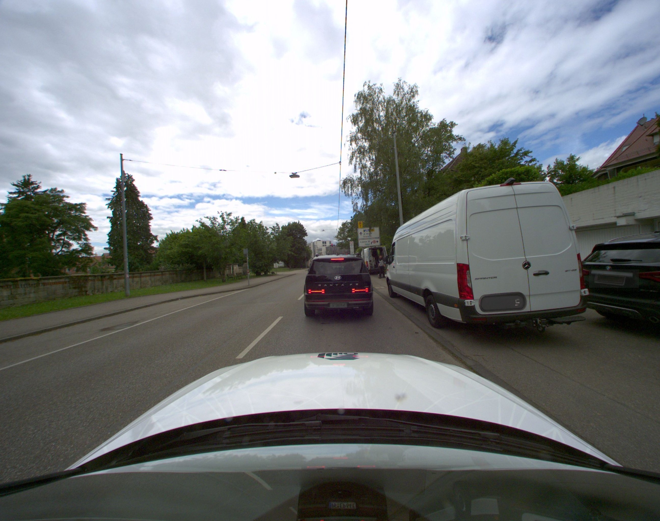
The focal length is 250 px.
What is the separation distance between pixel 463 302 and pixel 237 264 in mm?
43482

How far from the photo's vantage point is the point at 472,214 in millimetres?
4045

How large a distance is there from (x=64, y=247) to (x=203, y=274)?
32.6 m

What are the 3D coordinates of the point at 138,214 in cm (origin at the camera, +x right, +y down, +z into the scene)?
(-3566, -802, 4488)

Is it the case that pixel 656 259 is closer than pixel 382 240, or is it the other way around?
pixel 656 259

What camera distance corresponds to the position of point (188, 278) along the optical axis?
1060 inches

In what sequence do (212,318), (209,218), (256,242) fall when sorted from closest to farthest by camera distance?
(212,318), (209,218), (256,242)

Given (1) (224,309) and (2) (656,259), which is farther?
(1) (224,309)

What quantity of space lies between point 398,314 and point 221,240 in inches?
756

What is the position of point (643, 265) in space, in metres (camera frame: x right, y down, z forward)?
(4.72, 0.09, 3.78)

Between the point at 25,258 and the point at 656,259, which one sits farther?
the point at 25,258

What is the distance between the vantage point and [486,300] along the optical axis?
3914 mm

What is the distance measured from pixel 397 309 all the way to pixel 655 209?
792cm

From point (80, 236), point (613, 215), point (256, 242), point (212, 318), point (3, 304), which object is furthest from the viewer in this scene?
point (80, 236)

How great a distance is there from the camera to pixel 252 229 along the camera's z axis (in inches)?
1249

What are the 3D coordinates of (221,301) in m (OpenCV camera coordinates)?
(-5.32, 1.96, 11.63)

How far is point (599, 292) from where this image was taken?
4427 mm

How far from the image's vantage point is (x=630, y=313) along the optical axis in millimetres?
3919

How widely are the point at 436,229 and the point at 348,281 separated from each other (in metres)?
2.38

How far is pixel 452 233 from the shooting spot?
420 centimetres

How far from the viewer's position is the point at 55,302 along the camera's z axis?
504 inches

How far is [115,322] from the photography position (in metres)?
8.20

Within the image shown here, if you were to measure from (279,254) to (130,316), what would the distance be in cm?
2670
